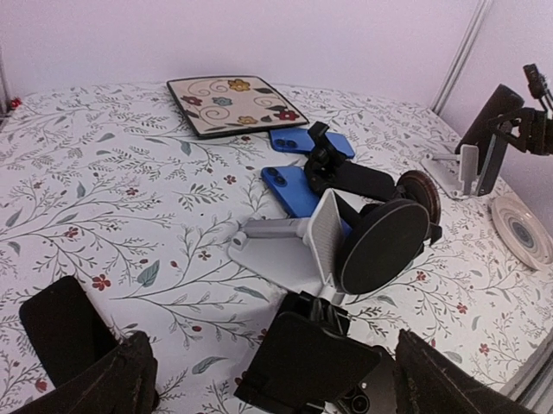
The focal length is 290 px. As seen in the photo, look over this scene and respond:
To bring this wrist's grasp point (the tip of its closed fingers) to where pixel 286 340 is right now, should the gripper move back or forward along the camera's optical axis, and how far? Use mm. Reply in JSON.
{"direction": "forward", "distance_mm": 73}

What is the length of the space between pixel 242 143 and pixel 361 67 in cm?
44.3

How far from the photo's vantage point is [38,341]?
0.577ft

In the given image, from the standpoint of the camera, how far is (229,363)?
222mm

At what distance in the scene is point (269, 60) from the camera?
1.984 feet

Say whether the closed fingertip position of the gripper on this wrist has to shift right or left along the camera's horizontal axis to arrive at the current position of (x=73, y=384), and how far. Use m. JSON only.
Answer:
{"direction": "left", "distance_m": 0.054}

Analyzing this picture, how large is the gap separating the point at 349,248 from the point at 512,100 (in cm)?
55.2

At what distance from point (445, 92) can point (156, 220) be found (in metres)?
0.919

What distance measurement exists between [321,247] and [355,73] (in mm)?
608

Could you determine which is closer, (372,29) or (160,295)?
(160,295)

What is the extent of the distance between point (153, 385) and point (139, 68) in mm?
598

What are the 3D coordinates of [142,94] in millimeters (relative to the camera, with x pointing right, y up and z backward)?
(-254, 209, -504)

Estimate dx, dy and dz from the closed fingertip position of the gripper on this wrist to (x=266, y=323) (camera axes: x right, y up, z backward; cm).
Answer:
(-0.7, -5.9, -16.3)

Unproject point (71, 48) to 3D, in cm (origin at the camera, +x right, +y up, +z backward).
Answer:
(-39.8, 30.4, -43.0)

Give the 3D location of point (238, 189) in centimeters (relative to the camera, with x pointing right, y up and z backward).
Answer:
(-4.4, 1.7, -37.4)

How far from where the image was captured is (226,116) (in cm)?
48.1

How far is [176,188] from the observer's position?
35.3cm

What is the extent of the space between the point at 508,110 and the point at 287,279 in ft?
1.933

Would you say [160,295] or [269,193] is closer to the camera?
[160,295]

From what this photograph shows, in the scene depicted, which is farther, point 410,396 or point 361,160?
point 361,160

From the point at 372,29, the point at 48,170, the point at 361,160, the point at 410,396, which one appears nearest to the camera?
the point at 410,396

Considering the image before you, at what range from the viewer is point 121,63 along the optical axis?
1.633 feet

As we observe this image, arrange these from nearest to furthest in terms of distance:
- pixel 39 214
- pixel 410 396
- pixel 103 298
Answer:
pixel 410 396
pixel 103 298
pixel 39 214

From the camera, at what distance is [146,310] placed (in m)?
0.238

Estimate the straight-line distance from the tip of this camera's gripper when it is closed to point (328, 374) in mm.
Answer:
102

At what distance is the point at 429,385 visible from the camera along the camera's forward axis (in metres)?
0.068

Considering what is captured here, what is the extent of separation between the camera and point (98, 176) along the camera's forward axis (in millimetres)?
336
